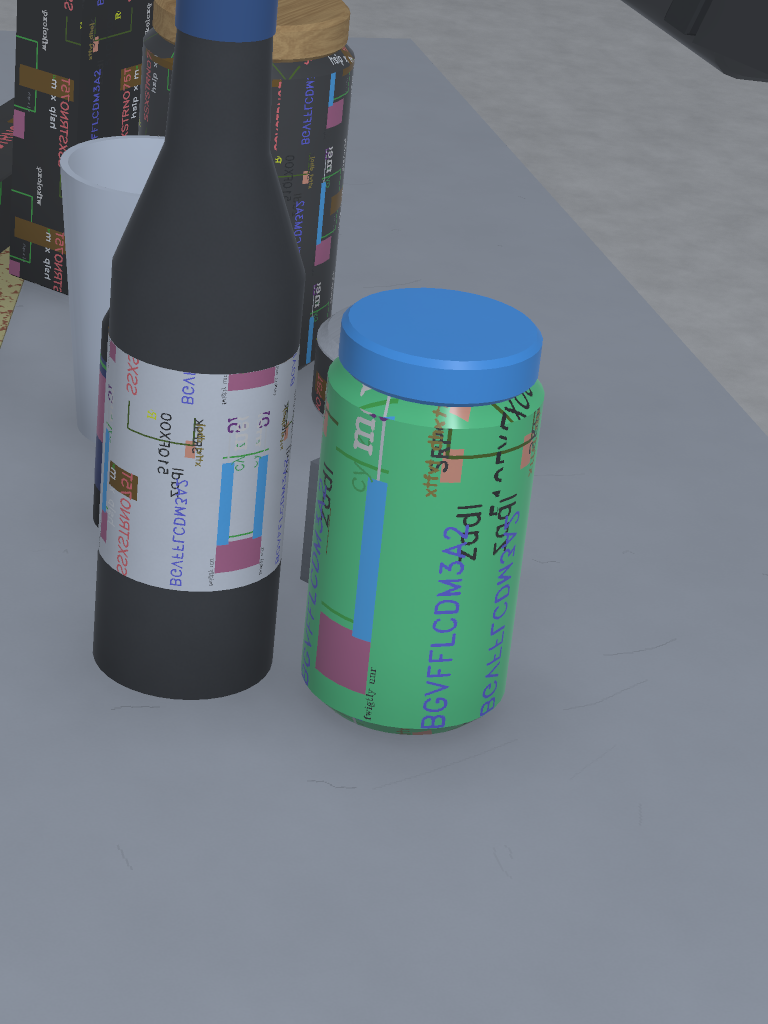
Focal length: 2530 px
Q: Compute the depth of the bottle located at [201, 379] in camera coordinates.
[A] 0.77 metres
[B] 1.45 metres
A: [A] 0.77 metres
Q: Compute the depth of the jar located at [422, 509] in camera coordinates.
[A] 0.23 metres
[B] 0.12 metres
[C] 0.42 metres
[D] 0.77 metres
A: [D] 0.77 metres
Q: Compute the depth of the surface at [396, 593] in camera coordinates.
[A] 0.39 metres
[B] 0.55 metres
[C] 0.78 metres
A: [C] 0.78 metres
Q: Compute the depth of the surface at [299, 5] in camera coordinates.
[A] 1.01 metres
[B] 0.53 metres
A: [A] 1.01 metres
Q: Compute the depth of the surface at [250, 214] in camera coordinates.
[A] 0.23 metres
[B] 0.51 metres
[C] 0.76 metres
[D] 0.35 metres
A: [C] 0.76 metres
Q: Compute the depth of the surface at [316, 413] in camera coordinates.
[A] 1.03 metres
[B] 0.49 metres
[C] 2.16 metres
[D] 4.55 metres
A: [A] 1.03 metres
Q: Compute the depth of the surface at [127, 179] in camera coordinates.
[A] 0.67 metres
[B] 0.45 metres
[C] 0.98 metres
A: [C] 0.98 metres
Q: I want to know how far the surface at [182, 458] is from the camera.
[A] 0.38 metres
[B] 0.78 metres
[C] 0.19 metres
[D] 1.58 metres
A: [B] 0.78 metres
